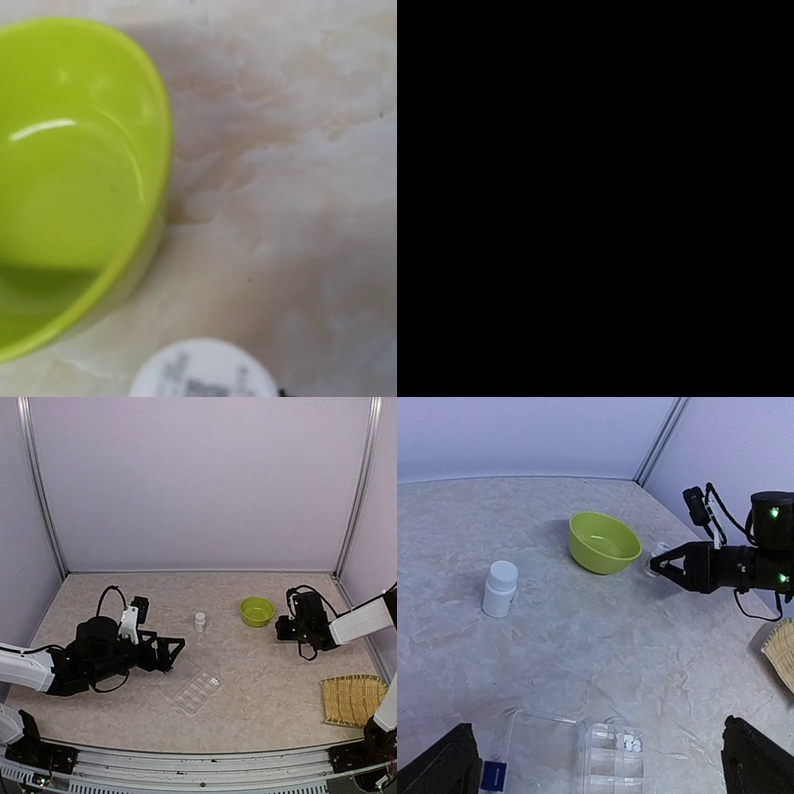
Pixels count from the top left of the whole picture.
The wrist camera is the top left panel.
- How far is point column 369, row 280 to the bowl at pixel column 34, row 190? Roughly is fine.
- Around 13 centimetres.
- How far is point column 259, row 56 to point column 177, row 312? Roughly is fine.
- Around 11 centimetres.
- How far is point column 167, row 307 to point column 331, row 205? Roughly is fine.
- Around 7 centimetres.
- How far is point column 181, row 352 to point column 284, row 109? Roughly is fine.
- Around 12 centimetres.
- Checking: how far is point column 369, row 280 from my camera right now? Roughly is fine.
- Around 13 centimetres.
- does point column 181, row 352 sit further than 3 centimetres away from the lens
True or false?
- True.
